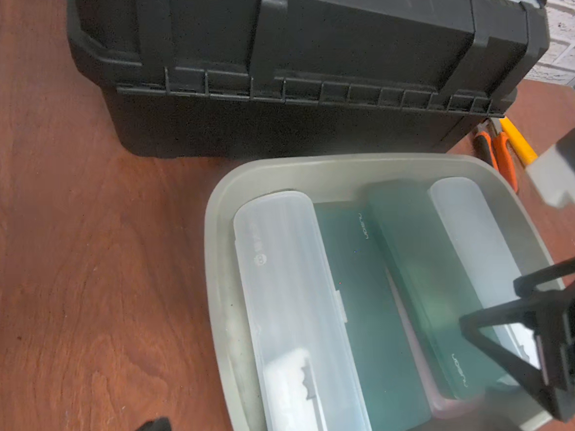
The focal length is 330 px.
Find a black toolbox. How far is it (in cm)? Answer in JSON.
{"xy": [252, 47], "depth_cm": 23.0}
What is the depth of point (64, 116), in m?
0.303
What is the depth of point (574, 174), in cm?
19.8
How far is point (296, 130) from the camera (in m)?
0.320
